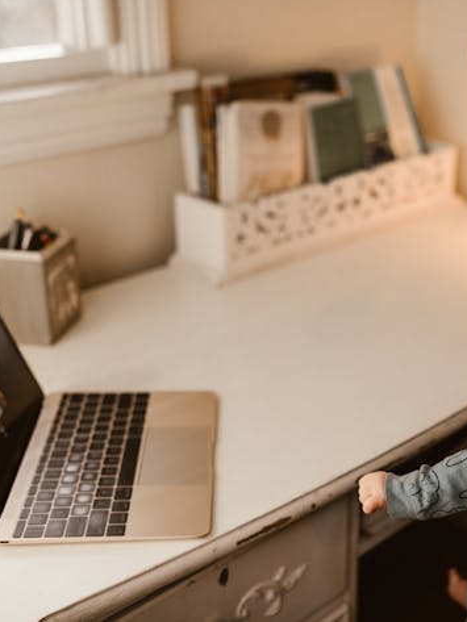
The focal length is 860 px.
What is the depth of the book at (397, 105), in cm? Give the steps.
Opposite edges: (383, 64), (411, 156)
Real span ≈ 20.9 cm
Span in the image = √((411 − 383)² + (156 − 64)²) = 96 px
Depth = focal length × real span / span in the image = 860 × 20.9 / 96 = 187.2 cm
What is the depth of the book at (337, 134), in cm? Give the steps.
Opposite edges: (336, 97), (336, 177)
Real span ≈ 16.0 cm
Span in the image = 177 − 97 = 80 px
Depth = focal length × real span / span in the image = 860 × 16.0 / 80 = 172.0 cm
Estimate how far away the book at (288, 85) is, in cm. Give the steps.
Opposite edges: (223, 94), (339, 81)
Real span ≈ 22.7 cm
Span in the image = √((339 − 223)² + (94 − 81)²) = 117 px
Depth = focal length × real span / span in the image = 860 × 22.7 / 117 = 166.9 cm
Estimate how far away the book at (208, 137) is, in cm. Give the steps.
Opposite edges: (215, 75), (204, 197)
Real span ≈ 22.5 cm
Span in the image = √((215 − 204)² + (197 − 75)²) = 122 px
Depth = focal length × real span / span in the image = 860 × 22.5 / 122 = 158.6 cm
